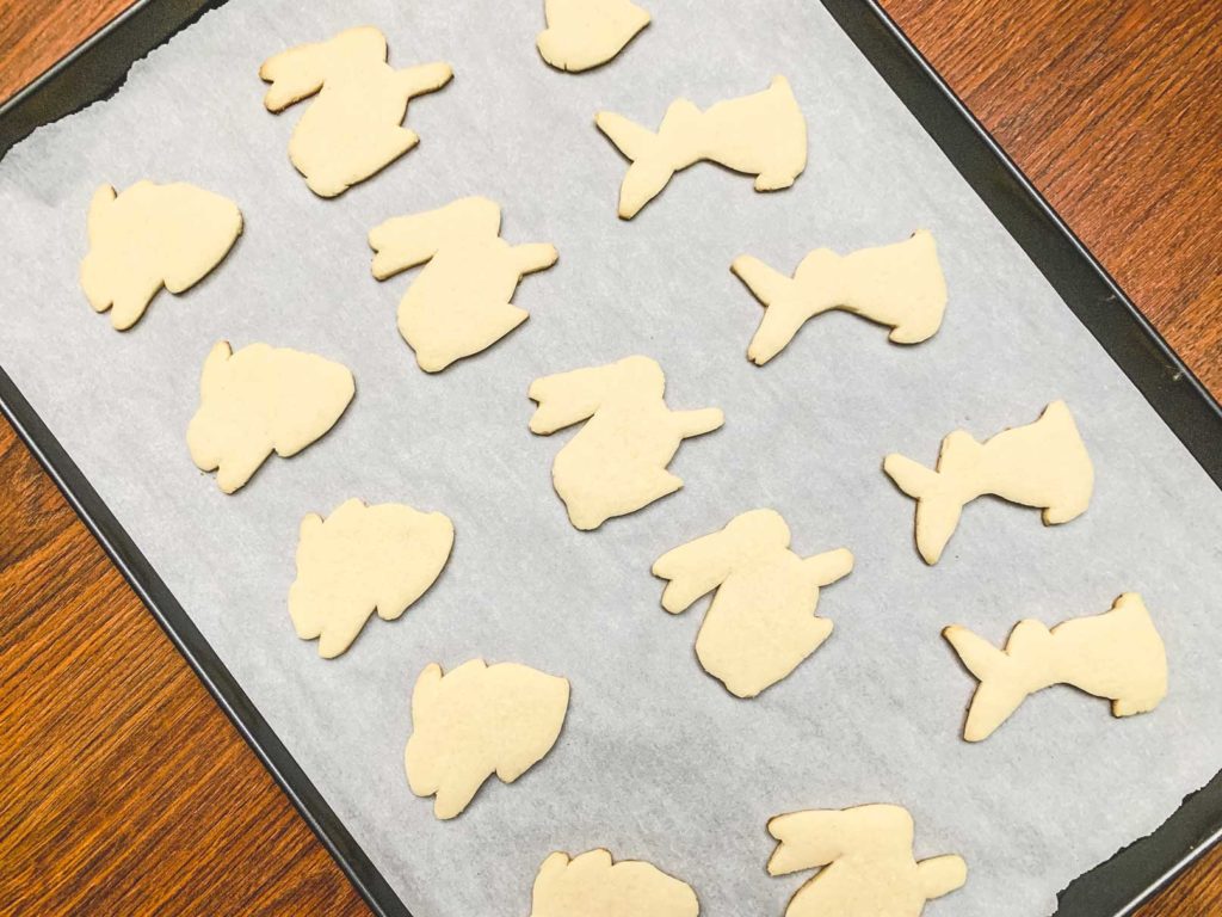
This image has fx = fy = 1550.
Need depth of the cut-out cookie shape at [1065, 660] from the camera.
a: 29 cm b: 54 cm c: 102 cm
-> b
At what distance from the camera does the spot at pixel [146, 7] appear?
a: 35 cm b: 57 cm
-> b
Between the cut-out cookie shape at [1065, 660] and the spot at pixel [771, 359], what's the distance?
a: 15 cm b: 7 cm
-> a
Depth estimate for the spot at pixel [771, 359], please.
a: 56 cm b: 34 cm
-> a
